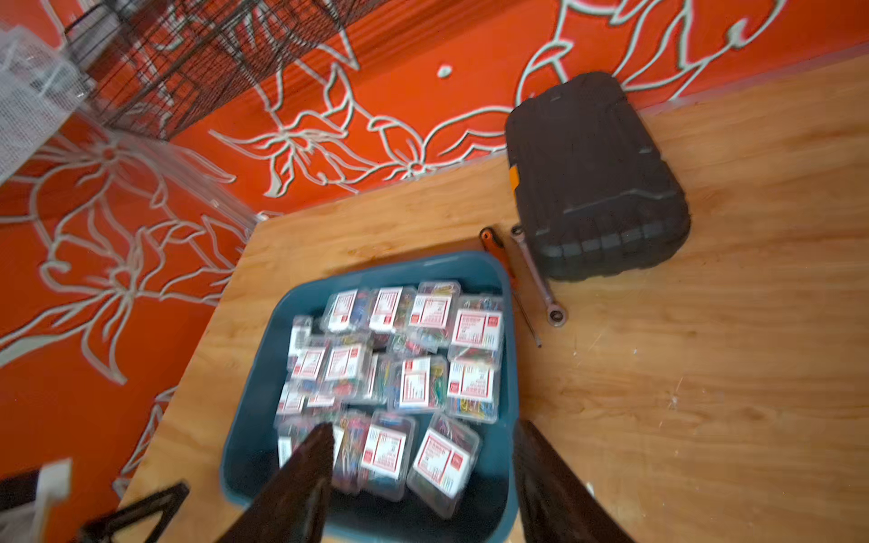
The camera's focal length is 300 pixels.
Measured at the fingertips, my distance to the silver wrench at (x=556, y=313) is 11in.
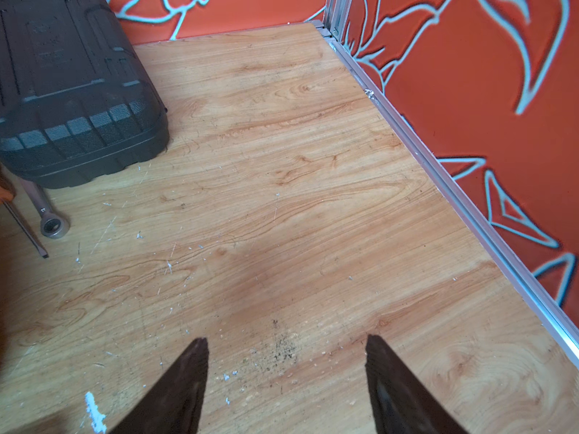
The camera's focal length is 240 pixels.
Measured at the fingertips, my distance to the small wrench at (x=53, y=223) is 10in.
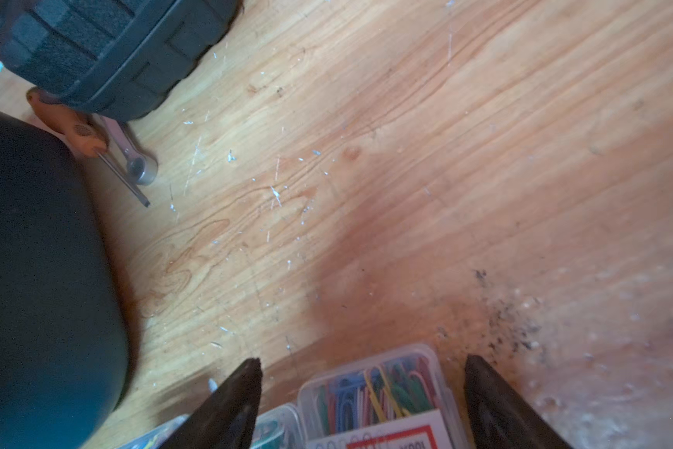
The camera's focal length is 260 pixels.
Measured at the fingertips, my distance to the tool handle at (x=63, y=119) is 11in.
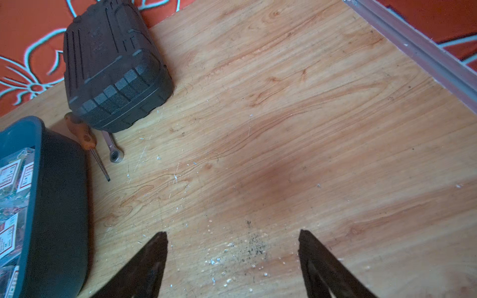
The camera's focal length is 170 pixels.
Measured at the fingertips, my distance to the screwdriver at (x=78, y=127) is 13in.
